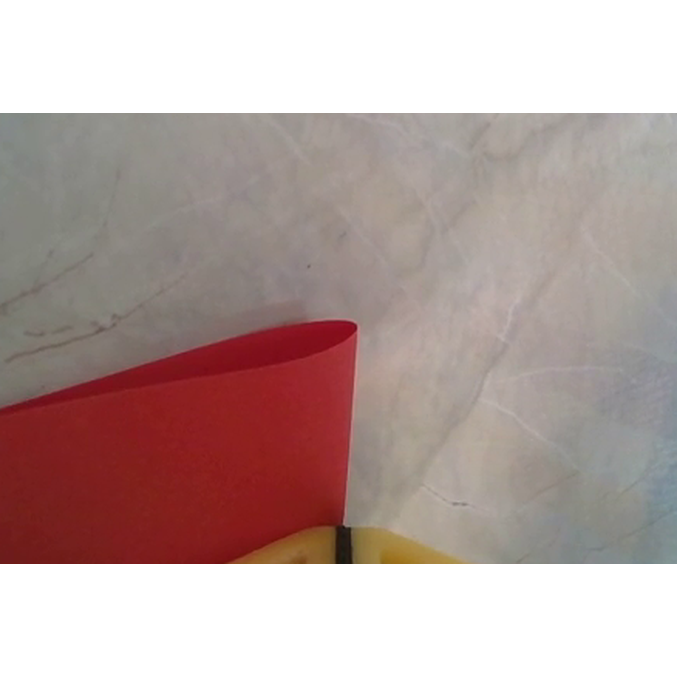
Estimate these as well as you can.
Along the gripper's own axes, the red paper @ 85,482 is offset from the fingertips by 1.1 inches to the left, 1.2 inches up and 0.7 inches back.
